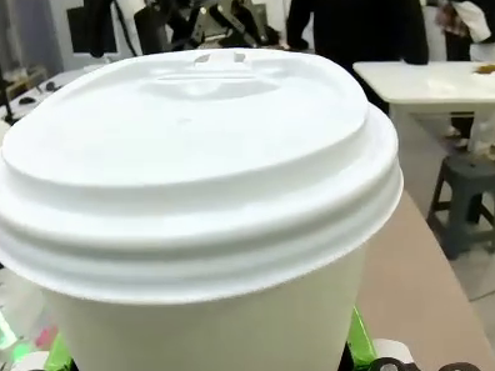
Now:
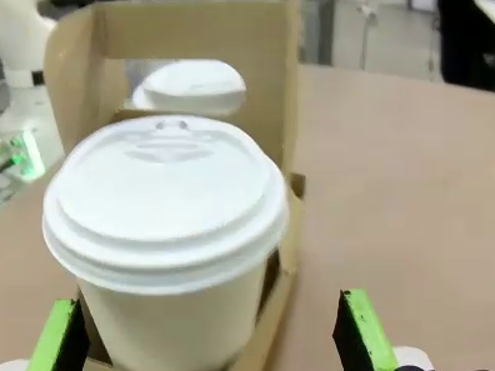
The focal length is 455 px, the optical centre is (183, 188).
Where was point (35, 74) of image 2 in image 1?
out of view
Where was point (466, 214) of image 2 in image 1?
[371, 320]
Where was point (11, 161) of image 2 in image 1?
out of view
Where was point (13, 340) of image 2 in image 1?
out of view
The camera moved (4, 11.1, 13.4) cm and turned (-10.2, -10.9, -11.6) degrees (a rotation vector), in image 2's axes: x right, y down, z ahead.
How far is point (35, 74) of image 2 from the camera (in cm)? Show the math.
Same point in image 1: out of view, so can't triangulate
Depth by eye ~ 66.7 cm
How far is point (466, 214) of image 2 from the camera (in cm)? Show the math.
Same point in image 1: (371, 320)
Lens distortion: too large to triangulate
Depth by eye ~ 38.6 cm
